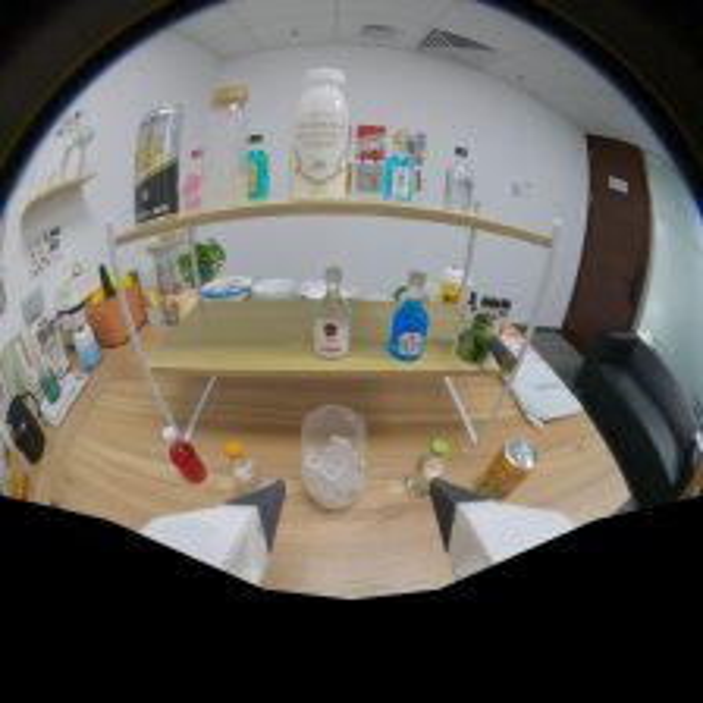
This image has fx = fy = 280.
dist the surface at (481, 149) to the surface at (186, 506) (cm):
253.0
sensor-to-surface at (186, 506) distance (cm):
27.6
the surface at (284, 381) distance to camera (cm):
51.7
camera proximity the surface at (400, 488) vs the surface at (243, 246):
surface at (400, 488)
